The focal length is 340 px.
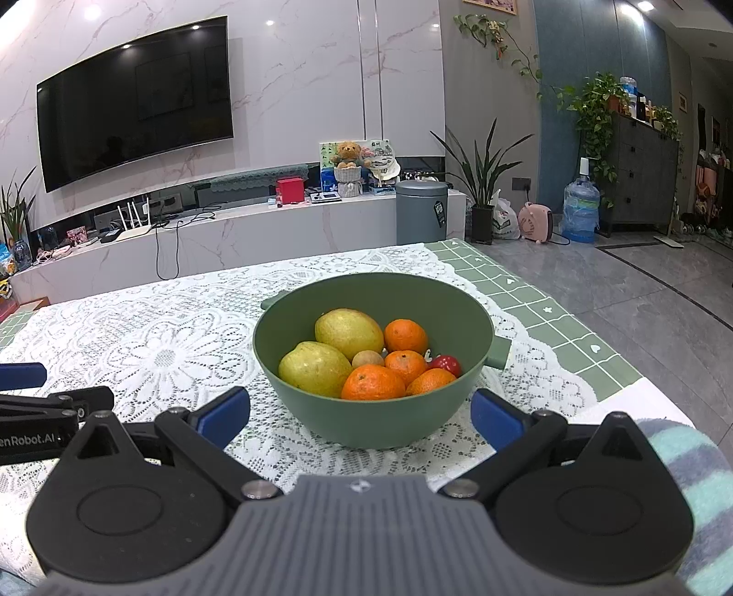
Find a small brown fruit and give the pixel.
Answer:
(368, 359)

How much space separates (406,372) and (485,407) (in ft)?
0.61

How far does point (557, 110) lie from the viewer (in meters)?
1.86

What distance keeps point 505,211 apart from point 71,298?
2.65m

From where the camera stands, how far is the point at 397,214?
1.63 m

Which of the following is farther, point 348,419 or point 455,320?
point 455,320

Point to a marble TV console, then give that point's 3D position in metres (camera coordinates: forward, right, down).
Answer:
(229, 243), at (1.587, -0.644, -0.319)

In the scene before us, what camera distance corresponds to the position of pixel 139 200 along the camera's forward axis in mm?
1556

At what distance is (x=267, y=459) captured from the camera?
0.836 ft

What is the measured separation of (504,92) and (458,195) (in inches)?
34.54

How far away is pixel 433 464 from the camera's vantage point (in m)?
0.24

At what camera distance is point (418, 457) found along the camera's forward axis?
0.25 meters

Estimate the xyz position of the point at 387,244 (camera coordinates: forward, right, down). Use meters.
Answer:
(1.779, 0.141, -0.334)

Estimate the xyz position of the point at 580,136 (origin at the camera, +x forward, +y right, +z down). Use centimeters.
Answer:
(197.2, 166.4, -130.5)

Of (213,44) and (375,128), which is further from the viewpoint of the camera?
(375,128)

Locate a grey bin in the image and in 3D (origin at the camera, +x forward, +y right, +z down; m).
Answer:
[422, 211], at (1.510, 0.279, -0.441)

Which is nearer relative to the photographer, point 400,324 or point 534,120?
point 400,324

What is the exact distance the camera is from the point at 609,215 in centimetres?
201.9

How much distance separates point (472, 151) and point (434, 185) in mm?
667

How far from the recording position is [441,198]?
1498 mm

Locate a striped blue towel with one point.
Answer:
(697,463)

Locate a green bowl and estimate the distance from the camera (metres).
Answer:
(367,422), 0.212 metres

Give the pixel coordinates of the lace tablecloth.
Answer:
(161, 349)
